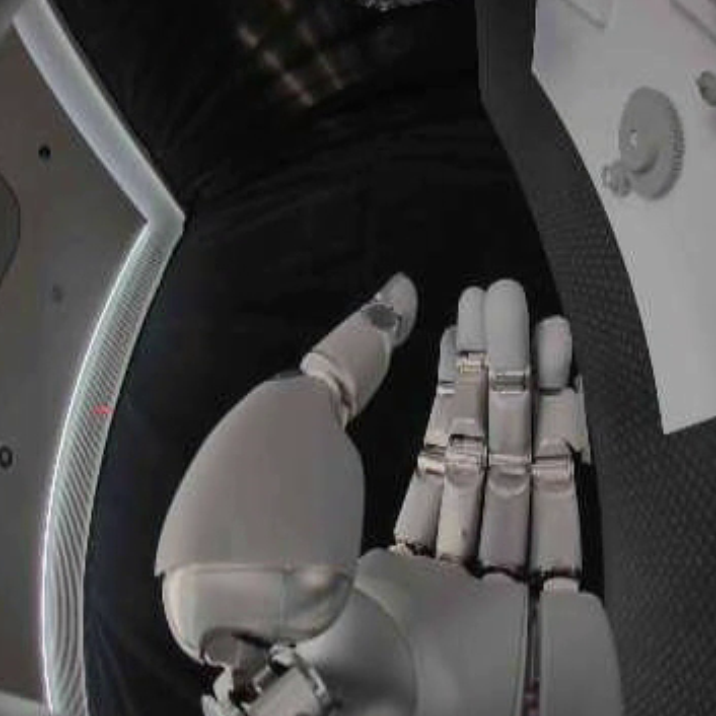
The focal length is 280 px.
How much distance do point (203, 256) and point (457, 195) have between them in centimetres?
123.1

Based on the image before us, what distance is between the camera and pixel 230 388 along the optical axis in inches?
36.38

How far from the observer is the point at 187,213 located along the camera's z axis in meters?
1.62

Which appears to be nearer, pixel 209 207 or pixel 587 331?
pixel 587 331

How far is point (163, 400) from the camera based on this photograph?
3.585 ft

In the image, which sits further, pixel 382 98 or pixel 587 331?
pixel 382 98

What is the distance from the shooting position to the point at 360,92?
101.5cm

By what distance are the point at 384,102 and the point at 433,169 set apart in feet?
1.33

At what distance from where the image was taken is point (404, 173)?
947 millimetres

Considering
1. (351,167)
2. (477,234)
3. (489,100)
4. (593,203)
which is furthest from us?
(351,167)

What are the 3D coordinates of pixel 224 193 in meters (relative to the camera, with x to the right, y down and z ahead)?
(-0.815, -0.807, 1.501)

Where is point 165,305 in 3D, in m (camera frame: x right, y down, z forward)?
(-1.079, -0.258, 1.358)

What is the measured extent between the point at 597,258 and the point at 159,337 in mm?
1674

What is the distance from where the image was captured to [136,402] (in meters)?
1.20

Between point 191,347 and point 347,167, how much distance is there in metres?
0.90

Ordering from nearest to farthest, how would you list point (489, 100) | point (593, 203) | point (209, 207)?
point (593, 203)
point (489, 100)
point (209, 207)

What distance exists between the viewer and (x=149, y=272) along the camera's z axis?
1.45 meters

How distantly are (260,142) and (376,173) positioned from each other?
71.4cm

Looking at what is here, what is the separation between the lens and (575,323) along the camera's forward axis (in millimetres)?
260

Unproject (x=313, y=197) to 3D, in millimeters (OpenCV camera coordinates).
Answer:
(-190, -535, 1096)

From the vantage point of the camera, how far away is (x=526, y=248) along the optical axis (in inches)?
25.96

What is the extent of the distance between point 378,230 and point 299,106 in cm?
70.9

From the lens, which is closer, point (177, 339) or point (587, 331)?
point (587, 331)
